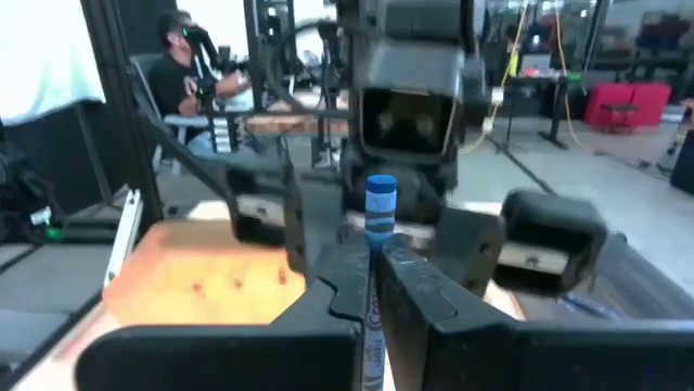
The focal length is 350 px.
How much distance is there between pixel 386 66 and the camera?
15.8 cm

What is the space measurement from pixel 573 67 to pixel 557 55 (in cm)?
36.5

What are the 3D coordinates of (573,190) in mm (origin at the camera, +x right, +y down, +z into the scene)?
(1848, -20, 2832)

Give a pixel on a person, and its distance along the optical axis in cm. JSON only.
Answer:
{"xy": [185, 75], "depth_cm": 179.0}

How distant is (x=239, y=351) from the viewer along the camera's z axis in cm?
3.4

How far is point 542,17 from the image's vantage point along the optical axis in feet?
12.720

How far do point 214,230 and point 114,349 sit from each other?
1.870 feet

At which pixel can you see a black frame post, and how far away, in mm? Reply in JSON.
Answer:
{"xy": [119, 129], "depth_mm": 527}

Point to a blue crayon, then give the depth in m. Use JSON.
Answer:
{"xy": [378, 206], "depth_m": 0.100}

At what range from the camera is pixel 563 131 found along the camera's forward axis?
4.291 m

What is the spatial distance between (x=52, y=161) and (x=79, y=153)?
7.26 inches

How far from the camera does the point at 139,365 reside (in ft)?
0.112

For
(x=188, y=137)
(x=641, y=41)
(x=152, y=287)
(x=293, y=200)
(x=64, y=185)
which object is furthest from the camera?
(x=641, y=41)

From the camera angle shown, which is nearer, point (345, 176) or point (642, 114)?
point (345, 176)

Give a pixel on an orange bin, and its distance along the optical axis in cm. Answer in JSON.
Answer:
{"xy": [206, 284], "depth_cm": 51.4}

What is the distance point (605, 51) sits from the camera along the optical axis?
13.372 feet

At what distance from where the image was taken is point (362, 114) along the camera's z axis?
0.165 m

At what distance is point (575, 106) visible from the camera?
4283mm

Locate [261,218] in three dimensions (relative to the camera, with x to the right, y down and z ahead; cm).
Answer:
(-4.7, 1.4, 19.8)

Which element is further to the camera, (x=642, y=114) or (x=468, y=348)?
(x=642, y=114)

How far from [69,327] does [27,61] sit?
2.493 meters
